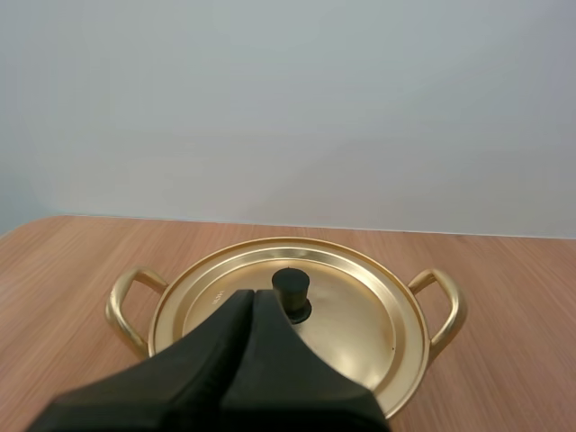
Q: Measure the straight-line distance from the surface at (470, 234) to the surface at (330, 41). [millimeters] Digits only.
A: 289
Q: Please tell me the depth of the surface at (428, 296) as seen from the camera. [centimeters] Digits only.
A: 33.9
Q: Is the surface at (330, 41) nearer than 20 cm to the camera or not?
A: no
